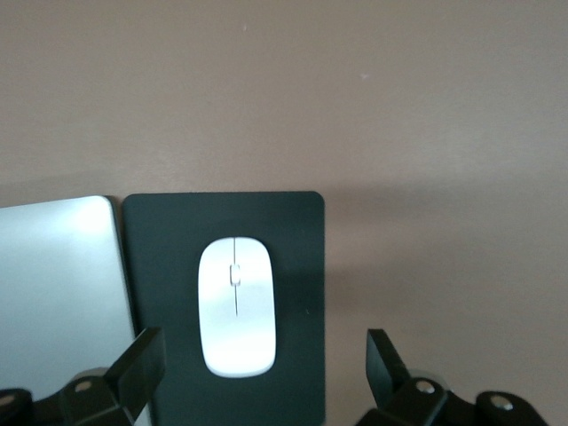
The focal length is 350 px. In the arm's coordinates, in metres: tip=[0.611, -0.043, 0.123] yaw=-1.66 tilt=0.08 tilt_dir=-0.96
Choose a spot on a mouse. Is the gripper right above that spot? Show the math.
Mouse: pixel (236, 305)
Spot straight below the gripper: (265, 289)
Error right in the picture ≈ -0.023 m
Error up in the picture ≈ -0.012 m
Picture right, in the arm's axes = (cos(yaw), sin(yaw)) = (cos(-1.66), sin(-1.66)) = (-0.089, -0.996)
Picture up, in the arm's axes = (-sin(yaw), cos(yaw)) = (0.996, -0.089)
Move = error right × picture right + error up × picture up = -0.023 × (-0.089, -0.996) + (-0.012) × (0.996, -0.089) = (-0.010, 0.024) m
New position = tip + move = (0.611, -0.043) + (-0.010, 0.024) = (0.601, -0.019) m
Length of the move = √((-0.010)² + 0.024²) = 0.026 m
Lined up (within 0.02 m)? 0.026 ≥ 0.02, so no
